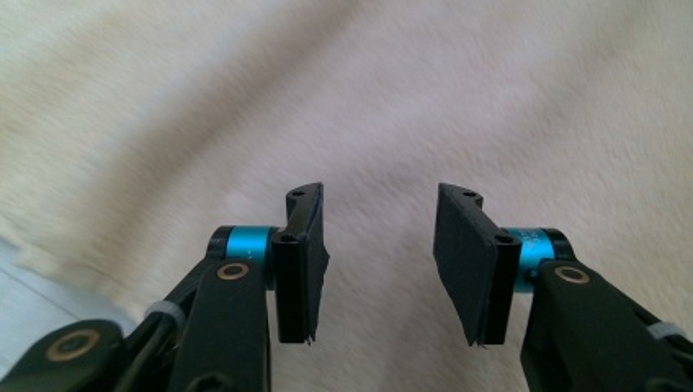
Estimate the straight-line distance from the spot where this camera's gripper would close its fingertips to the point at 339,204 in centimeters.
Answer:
1.9

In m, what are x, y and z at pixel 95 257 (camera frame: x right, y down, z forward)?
(-0.086, 0.022, 0.122)

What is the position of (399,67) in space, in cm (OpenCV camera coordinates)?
(2.4, -5.5, 15.4)

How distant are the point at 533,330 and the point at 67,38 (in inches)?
8.74

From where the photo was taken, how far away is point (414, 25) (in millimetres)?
165

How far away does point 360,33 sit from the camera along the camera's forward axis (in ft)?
0.536

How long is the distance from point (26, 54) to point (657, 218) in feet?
0.887

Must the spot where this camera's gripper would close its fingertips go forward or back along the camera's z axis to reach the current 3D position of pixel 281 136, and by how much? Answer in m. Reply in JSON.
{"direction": "forward", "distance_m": 0.028}

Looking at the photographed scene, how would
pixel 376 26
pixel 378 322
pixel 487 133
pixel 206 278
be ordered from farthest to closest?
1. pixel 376 26
2. pixel 487 133
3. pixel 378 322
4. pixel 206 278

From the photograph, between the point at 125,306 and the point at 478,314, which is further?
the point at 125,306

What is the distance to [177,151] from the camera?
13.9 centimetres

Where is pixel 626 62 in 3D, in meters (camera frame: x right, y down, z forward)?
(0.120, -0.056, 0.150)

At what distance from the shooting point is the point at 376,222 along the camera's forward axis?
12.3cm

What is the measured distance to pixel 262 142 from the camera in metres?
0.139

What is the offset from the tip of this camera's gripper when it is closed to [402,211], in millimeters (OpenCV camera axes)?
(10, -1, 12)

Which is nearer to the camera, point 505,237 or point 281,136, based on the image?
point 505,237

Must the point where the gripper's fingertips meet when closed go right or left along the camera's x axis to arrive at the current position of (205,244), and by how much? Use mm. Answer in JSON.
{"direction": "left", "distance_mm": 59}

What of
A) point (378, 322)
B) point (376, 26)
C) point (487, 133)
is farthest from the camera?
point (376, 26)

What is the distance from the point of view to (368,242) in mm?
120

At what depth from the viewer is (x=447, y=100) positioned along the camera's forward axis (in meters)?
0.145

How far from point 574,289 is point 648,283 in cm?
7.2

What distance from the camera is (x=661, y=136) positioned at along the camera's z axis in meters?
0.134

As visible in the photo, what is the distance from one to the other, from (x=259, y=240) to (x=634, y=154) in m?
0.139

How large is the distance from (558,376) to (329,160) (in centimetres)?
9.5

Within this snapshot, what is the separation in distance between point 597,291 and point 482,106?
0.095 m

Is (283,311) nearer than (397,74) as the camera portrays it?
Yes

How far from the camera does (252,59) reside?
0.513 feet
